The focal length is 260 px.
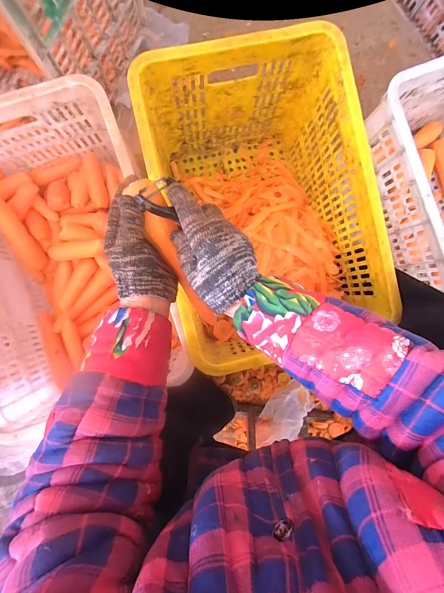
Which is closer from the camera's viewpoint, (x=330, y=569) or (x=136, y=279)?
(x=330, y=569)

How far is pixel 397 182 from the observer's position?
1.754 ft

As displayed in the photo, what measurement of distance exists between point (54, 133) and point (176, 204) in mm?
437

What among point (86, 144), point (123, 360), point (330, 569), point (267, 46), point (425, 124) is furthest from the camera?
point (425, 124)

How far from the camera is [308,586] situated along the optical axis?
13.8 cm

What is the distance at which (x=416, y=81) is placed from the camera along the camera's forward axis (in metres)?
0.48

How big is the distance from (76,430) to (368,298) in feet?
1.65

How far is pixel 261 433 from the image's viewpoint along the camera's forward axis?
692 millimetres

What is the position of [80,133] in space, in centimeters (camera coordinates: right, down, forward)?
(-28.2, -32.6, 52.6)

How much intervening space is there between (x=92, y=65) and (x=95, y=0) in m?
0.10

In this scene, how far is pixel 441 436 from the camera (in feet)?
0.62

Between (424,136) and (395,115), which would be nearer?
(395,115)

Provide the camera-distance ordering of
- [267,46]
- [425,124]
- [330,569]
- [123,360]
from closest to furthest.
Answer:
[330,569] → [123,360] → [267,46] → [425,124]

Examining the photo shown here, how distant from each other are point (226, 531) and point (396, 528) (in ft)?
0.33

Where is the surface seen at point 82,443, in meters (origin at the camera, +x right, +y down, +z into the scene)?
(-0.119, 0.125, 0.225)

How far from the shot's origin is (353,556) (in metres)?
0.16

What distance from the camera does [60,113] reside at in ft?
1.55

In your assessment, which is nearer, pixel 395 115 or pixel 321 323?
pixel 321 323

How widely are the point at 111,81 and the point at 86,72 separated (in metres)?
0.07

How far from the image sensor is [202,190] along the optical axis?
0.69 meters

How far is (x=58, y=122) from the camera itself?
49.1 centimetres

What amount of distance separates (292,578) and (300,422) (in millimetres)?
552

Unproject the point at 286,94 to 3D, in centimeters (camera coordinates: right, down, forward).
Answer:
(13.9, -43.4, 56.7)
